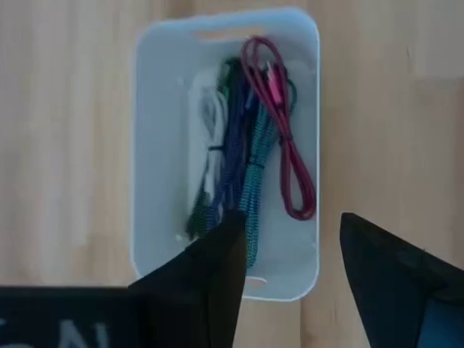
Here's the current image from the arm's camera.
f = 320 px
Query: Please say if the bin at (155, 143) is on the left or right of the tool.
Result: Left
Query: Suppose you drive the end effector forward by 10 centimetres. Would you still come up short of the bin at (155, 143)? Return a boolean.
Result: True
